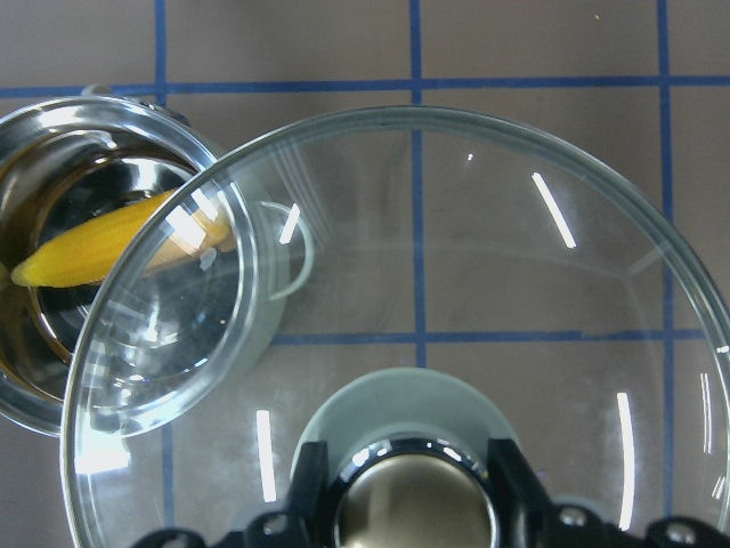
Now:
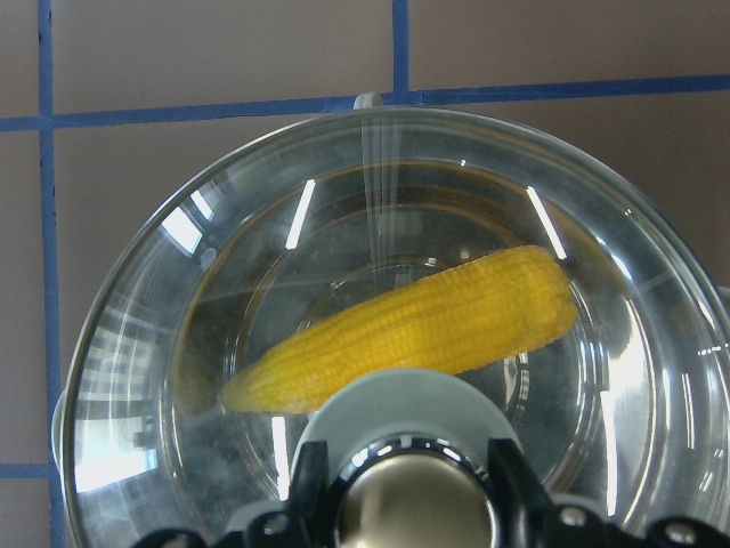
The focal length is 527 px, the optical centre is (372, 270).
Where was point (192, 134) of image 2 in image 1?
[11, 107]
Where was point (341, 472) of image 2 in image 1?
moved
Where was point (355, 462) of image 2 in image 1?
moved
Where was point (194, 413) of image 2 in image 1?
out of view
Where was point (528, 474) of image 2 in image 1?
on the gripper
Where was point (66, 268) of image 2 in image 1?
out of view
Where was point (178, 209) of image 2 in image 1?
out of view
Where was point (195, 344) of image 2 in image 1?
out of view
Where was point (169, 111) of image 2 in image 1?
out of view
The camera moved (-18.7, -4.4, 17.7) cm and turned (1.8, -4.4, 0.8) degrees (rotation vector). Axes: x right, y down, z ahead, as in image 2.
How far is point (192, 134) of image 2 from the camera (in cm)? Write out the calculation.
Match in image 1: (11, 107)
Lens distortion: small
Corrected for the turn = (11, 107) rotated by (-1.8, 4.4, -0.8) degrees = (68, 137)
Parallax in x = 68 − 192 = -124 px
Pixels from centre = 68 − 372 = -304 px
Depth = (focal length × move right − pixels from centre × move ahead) ÷ parallax = (527 × (-18.7) − (-304) × 17.7) ÷ (-124) = (-9854.9 − (-5380.8)) ÷ (-124) = -4474.1 ÷ (-124) = 36.1 cm
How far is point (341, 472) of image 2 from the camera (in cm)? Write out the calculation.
Match in image 1: it moved, so can't triangulate
Depth ≈ 14.2 cm
